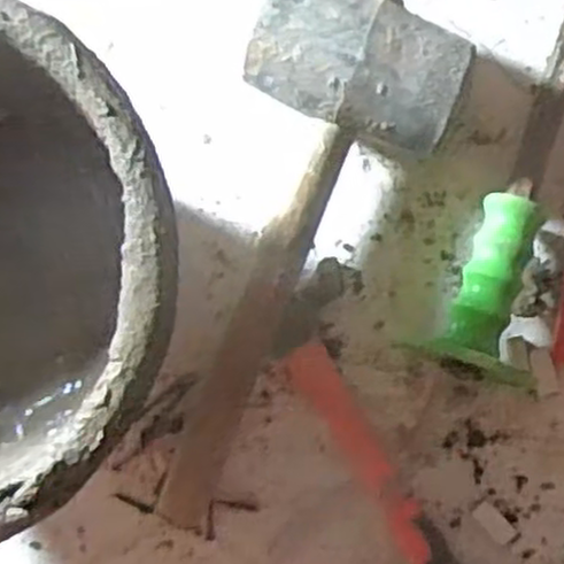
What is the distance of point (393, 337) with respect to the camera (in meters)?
0.496

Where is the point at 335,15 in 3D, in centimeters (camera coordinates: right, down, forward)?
(2.7, -12.9, 42.7)

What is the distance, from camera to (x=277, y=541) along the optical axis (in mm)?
503

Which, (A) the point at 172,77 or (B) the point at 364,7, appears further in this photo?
(A) the point at 172,77

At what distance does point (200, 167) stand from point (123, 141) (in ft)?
0.492

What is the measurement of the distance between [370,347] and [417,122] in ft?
0.436

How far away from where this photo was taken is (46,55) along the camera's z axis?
0.365 meters

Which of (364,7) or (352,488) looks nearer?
(364,7)

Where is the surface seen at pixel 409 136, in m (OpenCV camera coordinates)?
(0.065, -0.074, 0.443)

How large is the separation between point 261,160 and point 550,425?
0.226 metres

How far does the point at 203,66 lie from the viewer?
0.511 metres

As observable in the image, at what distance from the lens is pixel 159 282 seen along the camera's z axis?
359 mm

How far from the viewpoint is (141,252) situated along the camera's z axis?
355mm

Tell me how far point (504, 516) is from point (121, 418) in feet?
0.794

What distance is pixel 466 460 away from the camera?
488 millimetres

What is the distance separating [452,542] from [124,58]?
1.095 ft

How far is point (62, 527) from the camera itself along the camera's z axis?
521mm

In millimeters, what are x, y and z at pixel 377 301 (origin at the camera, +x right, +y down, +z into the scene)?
(55, 11, 498)

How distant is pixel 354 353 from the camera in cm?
49.6

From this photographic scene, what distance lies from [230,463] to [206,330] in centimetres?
7.7

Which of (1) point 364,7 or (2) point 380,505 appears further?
(2) point 380,505
